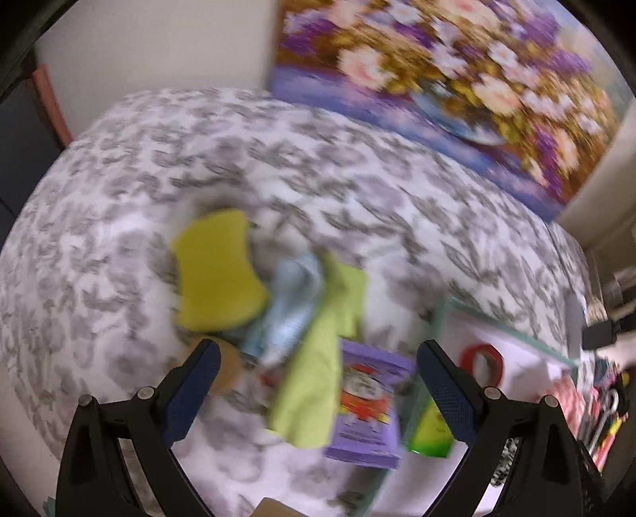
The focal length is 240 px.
the light blue cloth at (272, 336) tip-to-tip length (cm) ... 8.9
the light blue cloth at (272, 336) width (real) (cm) ... 3.0
the flowered bedspread at (111, 309) depth from viewpoint (cm) ... 19.0
